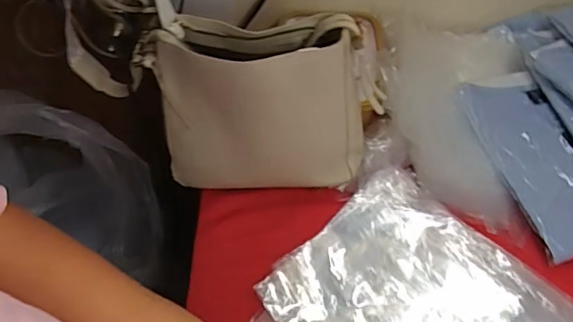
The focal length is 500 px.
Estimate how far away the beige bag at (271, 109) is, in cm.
65.1
